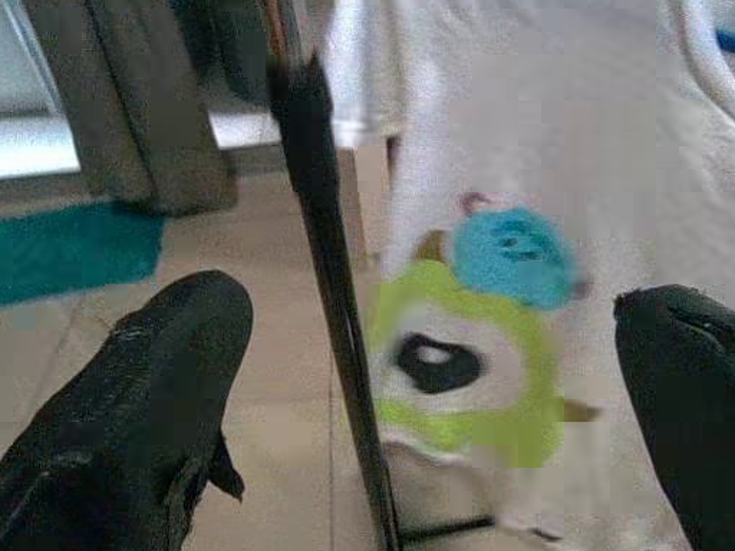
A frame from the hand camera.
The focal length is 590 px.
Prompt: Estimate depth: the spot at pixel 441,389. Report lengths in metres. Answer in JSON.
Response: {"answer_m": 0.520}

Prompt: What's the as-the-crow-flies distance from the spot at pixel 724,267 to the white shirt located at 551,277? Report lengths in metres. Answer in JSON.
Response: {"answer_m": 0.116}

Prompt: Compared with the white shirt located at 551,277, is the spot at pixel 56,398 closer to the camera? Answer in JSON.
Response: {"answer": true}

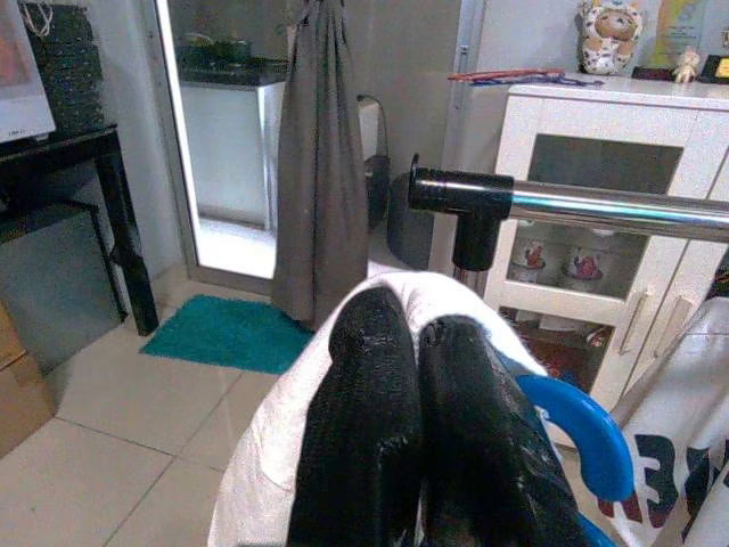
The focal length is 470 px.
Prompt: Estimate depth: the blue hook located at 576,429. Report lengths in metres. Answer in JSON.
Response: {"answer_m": 0.080}

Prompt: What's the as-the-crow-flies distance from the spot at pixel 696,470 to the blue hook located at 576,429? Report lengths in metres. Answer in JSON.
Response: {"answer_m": 0.424}

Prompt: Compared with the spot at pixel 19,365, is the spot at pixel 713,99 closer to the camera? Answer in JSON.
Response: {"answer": true}

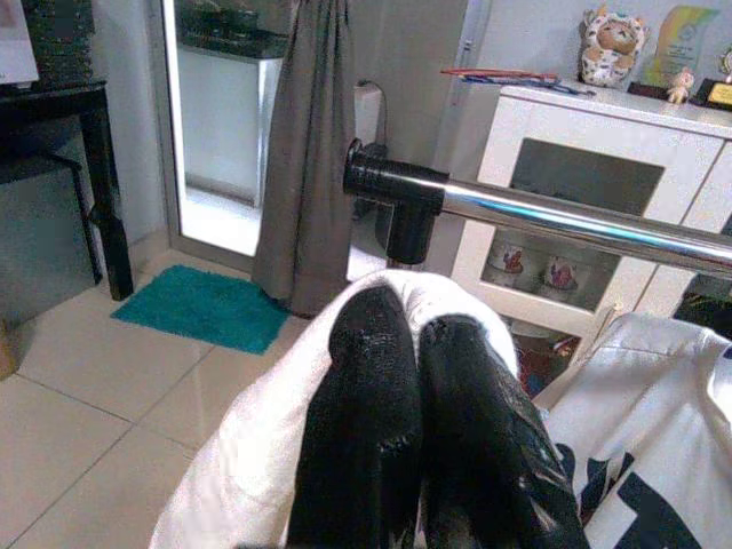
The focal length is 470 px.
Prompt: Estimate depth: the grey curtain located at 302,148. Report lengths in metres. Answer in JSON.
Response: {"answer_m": 1.260}

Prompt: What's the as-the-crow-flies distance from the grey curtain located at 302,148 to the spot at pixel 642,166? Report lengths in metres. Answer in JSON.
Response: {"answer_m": 0.816}

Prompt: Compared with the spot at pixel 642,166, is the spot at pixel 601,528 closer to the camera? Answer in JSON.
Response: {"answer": true}

